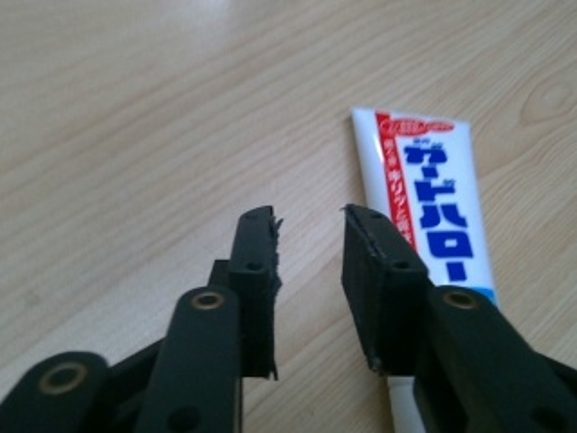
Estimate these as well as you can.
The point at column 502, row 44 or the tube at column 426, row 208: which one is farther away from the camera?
The point at column 502, row 44 sits farther back.
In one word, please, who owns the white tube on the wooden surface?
Unknown
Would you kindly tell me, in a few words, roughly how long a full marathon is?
About 42 kilometres
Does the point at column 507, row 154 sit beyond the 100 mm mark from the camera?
Yes.
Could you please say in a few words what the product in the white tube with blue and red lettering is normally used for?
Cleaning teeth
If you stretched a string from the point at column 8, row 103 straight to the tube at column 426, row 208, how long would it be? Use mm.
Somewhere around 198 mm.
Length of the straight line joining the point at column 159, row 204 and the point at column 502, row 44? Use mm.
roughly 217 mm
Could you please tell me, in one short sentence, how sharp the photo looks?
The photo looks a little soft and grainy, though the large lettering is still readable.
